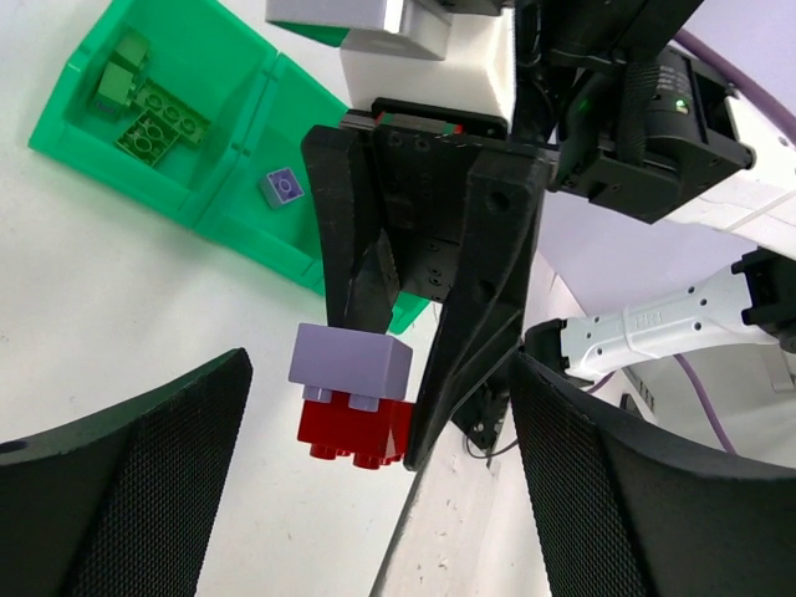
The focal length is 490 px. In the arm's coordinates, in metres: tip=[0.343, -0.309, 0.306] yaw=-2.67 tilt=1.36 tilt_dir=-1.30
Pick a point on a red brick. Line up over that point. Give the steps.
Red brick: pixel (357, 430)
Going straight down, the gripper lands at: (364, 363)
Gap right in the image ~ 0.008 m
Gap up in the image ~ -0.019 m
Image right, in the arm's axes = (cos(yaw), sin(yaw)) = (cos(-2.67), sin(-2.67)) = (-0.891, -0.454)
Image up, in the arm's axes = (-sin(yaw), cos(yaw)) = (0.454, -0.891)
Move = gap right * image right + gap up * image up = 0.008 * (-0.891, -0.454) + (-0.019) * (0.454, -0.891) = (-0.016, 0.013) m
Target = tip + move = (0.343, -0.309) + (-0.016, 0.013) = (0.327, -0.296) m
Distance to move = sqrt((-0.016)**2 + 0.013**2) = 0.021 m
Lined up already (within 0.02 m)? 0.021 >= 0.02, so no
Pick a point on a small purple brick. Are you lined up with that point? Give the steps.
Small purple brick: pixel (284, 187)
Going straight down, the gripper lands at: (364, 363)
Gap right in the image ~ 0.091 m (measured in the arm's xy plane; from this camera angle, the point appears left of the landing spot)
Gap up in the image ~ 0.250 m
Image right, in the arm's axes = (cos(yaw), sin(yaw)) = (cos(-2.67), sin(-2.67)) = (-0.891, -0.454)
Image up, in the arm's axes = (-sin(yaw), cos(yaw)) = (0.454, -0.891)
Move = gap right * image right + gap up * image up = 0.091 * (-0.891, -0.454) + 0.250 * (0.454, -0.891) = (0.032, -0.264) m
Target = tip + move = (0.343, -0.309) + (0.032, -0.264) = (0.375, -0.573) m
Distance to move = sqrt(0.032**2 + (-0.264)**2) = 0.266 m
Lined up (within 0.02 m)? 0.266 >= 0.02, so no
